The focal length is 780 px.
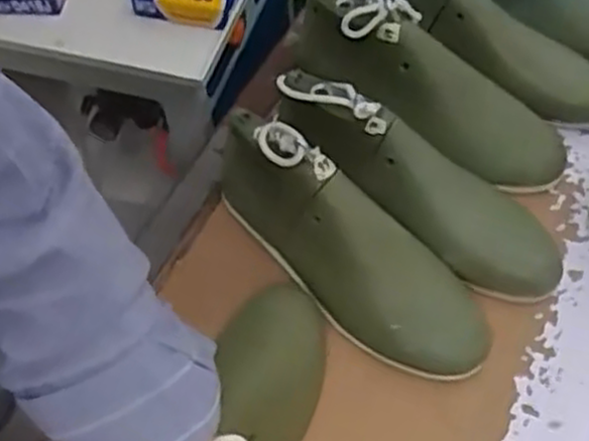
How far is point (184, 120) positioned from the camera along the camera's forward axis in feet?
3.376

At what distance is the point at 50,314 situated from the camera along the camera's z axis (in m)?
0.348

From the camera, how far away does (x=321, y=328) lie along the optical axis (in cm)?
59.2

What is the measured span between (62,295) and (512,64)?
1.612 ft

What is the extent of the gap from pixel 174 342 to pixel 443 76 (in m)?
0.394

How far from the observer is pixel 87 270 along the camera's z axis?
346 mm

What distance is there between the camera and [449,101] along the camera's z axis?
2.207 ft

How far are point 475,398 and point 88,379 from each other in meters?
0.308

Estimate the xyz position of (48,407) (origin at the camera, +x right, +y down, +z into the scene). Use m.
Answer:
(-0.116, 0.089, 0.374)

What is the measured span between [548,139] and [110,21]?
55.8 centimetres

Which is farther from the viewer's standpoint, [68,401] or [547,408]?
[547,408]

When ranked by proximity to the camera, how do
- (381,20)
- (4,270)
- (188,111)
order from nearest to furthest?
1. (4,270)
2. (381,20)
3. (188,111)

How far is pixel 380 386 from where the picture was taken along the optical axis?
573 mm

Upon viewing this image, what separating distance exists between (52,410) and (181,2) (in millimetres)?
673

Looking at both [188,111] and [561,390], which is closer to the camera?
[561,390]

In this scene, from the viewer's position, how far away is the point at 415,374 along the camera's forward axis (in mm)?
574

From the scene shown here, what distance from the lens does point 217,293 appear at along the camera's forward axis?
0.612 metres

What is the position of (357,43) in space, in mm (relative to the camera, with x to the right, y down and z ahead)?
(56, -156, 688)

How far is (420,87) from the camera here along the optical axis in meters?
0.675

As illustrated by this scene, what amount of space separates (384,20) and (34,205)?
42.1cm

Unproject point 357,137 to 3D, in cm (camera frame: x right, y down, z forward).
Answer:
(5.1, -6.6, 62.1)

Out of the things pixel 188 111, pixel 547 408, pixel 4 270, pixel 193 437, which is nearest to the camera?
pixel 4 270

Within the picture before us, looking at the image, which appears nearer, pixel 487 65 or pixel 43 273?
pixel 43 273
